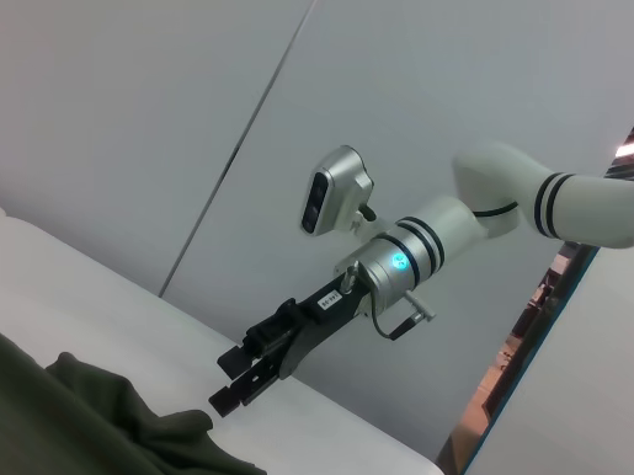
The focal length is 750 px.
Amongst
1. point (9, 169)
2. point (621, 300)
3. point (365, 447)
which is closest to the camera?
point (365, 447)

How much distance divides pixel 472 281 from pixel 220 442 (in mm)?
376

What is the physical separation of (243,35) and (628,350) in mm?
1743

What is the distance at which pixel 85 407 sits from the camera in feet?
1.550

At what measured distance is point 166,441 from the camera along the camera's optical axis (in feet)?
1.623

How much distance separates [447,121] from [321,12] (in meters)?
0.184

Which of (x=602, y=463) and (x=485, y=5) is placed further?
(x=602, y=463)

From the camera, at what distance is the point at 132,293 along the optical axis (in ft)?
2.730

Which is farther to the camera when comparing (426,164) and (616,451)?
(616,451)

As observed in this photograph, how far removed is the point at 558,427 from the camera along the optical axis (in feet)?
7.330

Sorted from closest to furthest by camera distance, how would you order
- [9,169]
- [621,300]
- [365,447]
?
[365,447] < [9,169] < [621,300]

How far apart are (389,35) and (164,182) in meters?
0.307

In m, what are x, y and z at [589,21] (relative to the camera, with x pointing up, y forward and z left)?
(0.228, 0.809, -0.285)

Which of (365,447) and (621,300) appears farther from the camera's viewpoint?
(621,300)

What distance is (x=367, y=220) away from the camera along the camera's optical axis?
688mm

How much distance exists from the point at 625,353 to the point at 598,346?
0.073 metres

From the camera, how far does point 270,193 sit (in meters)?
0.862

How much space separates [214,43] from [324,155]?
0.589ft

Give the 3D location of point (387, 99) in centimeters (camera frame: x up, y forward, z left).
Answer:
(15.4, 83.7, -7.8)

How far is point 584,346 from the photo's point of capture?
2219 mm

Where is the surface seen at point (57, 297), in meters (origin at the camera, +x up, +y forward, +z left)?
(-0.056, 0.701, 0.245)

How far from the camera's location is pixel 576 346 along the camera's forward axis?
222.3 cm

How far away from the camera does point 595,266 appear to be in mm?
2194
